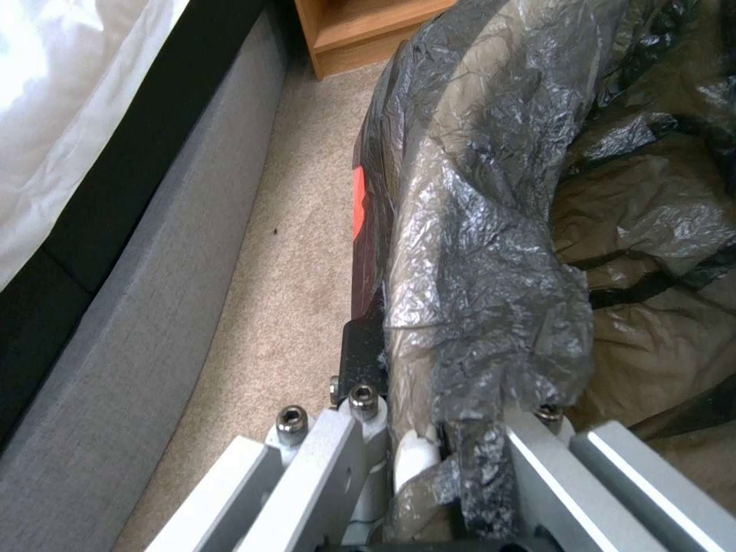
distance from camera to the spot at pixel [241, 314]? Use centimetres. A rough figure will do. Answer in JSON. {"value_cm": 67}
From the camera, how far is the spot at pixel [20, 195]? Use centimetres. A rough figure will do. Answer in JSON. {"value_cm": 38}
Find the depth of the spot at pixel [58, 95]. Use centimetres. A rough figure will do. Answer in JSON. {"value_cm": 40}
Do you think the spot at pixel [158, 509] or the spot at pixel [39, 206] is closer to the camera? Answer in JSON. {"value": "spot at pixel [39, 206]"}
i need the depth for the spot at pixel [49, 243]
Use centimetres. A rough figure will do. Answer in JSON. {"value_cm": 42}
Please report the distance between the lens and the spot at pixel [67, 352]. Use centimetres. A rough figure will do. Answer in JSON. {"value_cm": 45}
